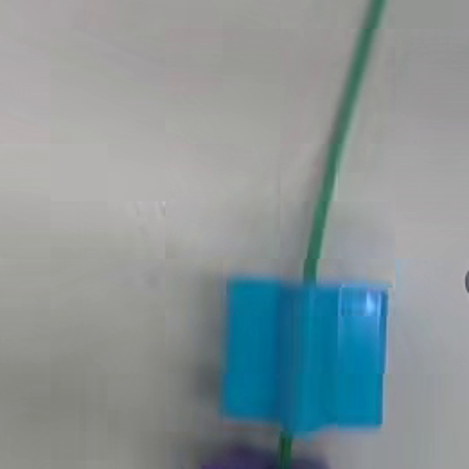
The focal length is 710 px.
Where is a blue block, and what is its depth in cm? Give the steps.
Location: (302, 342)
Endpoints: (228, 353), (384, 361)
Size in the image = √((384 − 228)² + (361 − 353)²) = 156 px
Physical size ≈ 2.9 cm
Depth = focal length × physical size / size in the image = 710 × 2.9 / 156 = 13.2 cm
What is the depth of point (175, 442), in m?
0.152
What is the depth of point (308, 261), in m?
0.150
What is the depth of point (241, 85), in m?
0.158
